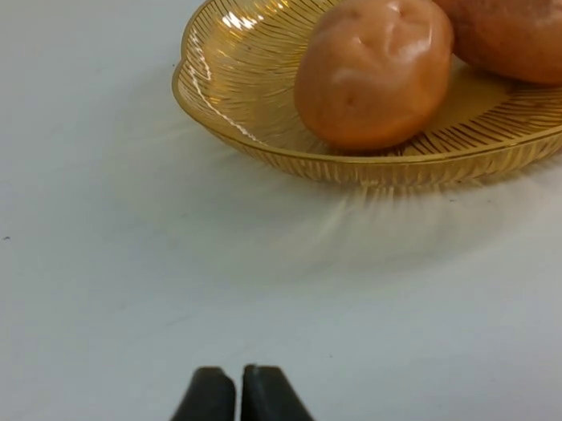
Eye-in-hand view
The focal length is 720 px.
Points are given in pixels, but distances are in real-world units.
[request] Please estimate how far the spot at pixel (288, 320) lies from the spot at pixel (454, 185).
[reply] 10.6 centimetres
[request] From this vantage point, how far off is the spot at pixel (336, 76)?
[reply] 32.4 centimetres
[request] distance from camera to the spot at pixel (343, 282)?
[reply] 31.2 centimetres
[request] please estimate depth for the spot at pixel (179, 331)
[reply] 30.5 centimetres
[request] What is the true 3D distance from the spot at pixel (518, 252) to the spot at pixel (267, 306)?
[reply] 10.6 centimetres
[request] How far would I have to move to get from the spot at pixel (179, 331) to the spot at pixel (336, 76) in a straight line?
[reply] 13.1 centimetres
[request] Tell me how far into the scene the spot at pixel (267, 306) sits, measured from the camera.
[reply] 30.8 centimetres
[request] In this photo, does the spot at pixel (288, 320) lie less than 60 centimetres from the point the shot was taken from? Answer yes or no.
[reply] yes
